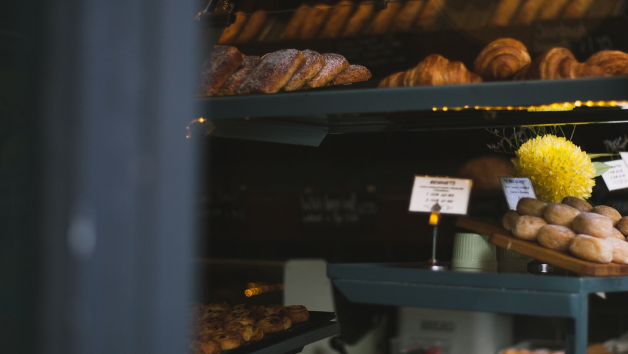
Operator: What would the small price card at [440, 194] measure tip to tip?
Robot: 0.4 ft
